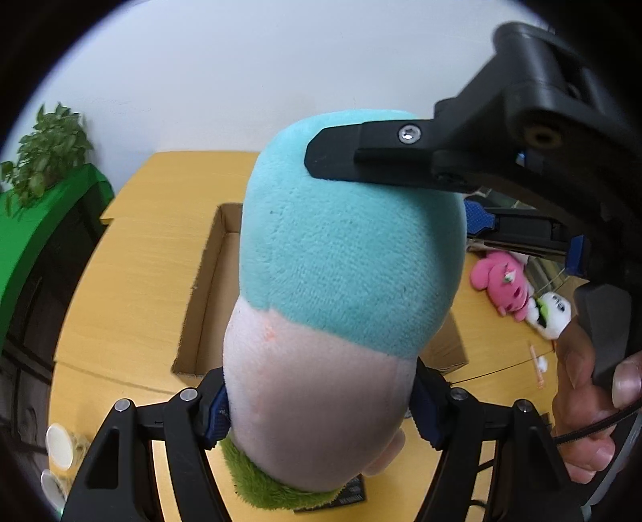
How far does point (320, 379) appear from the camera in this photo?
7.5cm

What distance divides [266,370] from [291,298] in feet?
0.09

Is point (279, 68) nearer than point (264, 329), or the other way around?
point (264, 329)

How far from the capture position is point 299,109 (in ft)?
2.12

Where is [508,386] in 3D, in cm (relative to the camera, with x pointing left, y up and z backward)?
(-46.7, -27.6, -44.0)

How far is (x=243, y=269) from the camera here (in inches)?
3.34

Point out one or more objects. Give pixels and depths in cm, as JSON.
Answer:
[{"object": "plush doll", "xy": [344, 257], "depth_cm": 7.0}]

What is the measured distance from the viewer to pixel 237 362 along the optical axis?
83 mm

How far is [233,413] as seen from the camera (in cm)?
8.5

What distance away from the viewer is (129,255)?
0.43 metres

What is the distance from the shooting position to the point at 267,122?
2.190 ft

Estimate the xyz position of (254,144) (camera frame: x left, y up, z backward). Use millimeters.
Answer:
(226, 442, -728)

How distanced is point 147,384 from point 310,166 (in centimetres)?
41.8

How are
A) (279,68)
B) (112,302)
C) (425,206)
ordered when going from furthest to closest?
(279,68) > (112,302) > (425,206)

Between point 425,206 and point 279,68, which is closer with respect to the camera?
point 425,206

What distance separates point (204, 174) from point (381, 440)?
30.81 inches

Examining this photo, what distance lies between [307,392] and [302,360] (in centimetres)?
1.2

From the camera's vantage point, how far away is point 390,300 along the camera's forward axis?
2.80 inches
